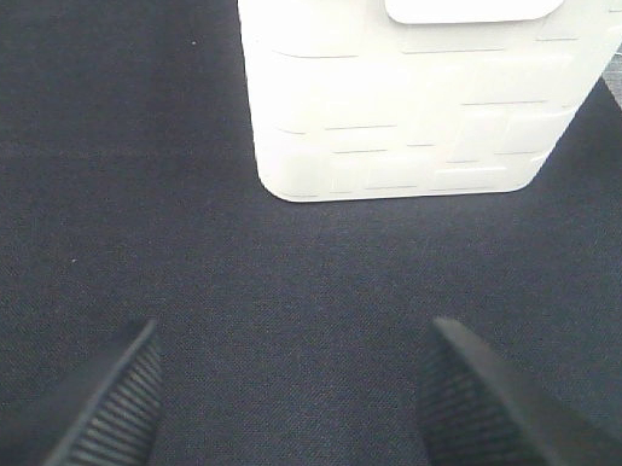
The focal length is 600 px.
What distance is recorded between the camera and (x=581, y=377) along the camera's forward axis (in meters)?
0.382

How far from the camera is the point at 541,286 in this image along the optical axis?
420 millimetres

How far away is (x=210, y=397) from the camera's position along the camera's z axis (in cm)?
36.3

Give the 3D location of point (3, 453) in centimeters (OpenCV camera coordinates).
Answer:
(-4.0, 2.8, 7.9)

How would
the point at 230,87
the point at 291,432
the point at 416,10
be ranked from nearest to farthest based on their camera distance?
1. the point at 416,10
2. the point at 291,432
3. the point at 230,87

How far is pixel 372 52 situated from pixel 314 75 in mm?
34

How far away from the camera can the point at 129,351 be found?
10.7 centimetres

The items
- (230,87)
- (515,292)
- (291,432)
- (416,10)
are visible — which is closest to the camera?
(416,10)

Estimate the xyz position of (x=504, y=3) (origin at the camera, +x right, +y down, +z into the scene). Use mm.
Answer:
(91, -109, 286)

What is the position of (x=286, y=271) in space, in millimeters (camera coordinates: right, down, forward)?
(-17, 26, 417)

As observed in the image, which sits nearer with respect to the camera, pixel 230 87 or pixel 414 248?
pixel 414 248

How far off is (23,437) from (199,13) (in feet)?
1.843

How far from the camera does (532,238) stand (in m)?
0.443

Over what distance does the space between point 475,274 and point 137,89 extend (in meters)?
0.318

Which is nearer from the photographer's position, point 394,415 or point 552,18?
point 552,18

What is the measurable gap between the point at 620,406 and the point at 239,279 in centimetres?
24.5

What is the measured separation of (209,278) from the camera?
16.13 inches

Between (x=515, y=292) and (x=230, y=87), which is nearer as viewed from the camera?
(x=515, y=292)

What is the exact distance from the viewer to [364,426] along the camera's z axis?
357mm

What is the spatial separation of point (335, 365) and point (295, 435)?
4.9 centimetres

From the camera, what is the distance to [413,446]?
0.352 meters

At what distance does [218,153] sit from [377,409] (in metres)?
0.232

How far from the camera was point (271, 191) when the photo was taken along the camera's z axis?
447mm
